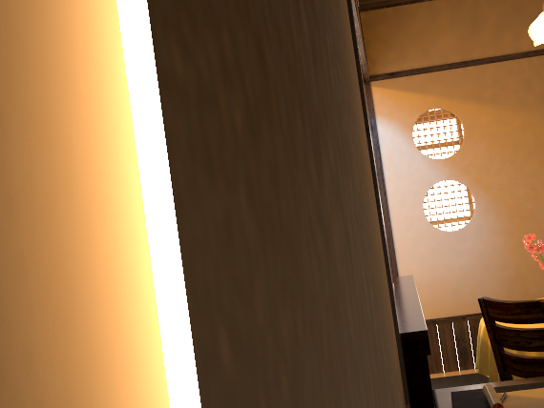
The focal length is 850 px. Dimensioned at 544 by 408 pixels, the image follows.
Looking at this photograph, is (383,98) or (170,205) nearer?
(170,205)

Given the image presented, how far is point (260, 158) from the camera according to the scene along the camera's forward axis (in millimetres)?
408

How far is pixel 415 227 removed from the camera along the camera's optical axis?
6914 mm

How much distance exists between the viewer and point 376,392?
1.17m

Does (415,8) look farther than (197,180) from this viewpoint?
Yes

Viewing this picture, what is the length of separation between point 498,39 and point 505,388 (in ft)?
14.7

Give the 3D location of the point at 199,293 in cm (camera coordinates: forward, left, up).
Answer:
(25, 2, -3)

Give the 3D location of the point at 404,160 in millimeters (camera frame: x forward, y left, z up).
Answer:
(6918, -1089, 358)

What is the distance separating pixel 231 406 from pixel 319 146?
53 centimetres

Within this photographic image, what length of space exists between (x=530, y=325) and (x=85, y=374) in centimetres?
446

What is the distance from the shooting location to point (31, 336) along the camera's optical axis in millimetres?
284

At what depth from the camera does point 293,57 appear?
2.15ft

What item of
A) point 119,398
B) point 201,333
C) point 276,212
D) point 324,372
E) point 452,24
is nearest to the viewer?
point 201,333

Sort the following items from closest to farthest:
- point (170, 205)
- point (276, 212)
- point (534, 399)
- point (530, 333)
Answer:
point (276, 212), point (534, 399), point (170, 205), point (530, 333)

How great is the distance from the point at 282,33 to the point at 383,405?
844 millimetres

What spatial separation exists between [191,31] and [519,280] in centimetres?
685

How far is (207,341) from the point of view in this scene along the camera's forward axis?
0.84 ft

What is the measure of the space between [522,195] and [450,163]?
63 cm

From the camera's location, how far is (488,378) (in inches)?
253

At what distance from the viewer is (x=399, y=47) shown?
6913 mm

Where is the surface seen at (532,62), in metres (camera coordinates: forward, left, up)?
(6.76, -2.12, 1.15)

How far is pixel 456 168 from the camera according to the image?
686cm

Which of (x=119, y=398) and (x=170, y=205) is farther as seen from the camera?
(x=170, y=205)
